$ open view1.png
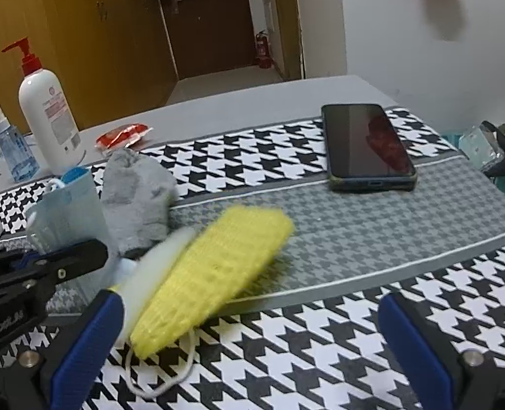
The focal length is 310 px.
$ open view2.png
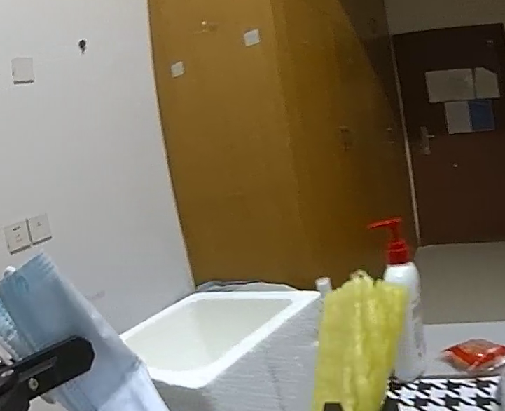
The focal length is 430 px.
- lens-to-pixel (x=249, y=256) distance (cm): 178
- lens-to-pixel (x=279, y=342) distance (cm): 33
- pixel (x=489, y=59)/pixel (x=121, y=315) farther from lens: pixel (x=489, y=59)
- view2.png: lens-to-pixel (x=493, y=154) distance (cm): 343
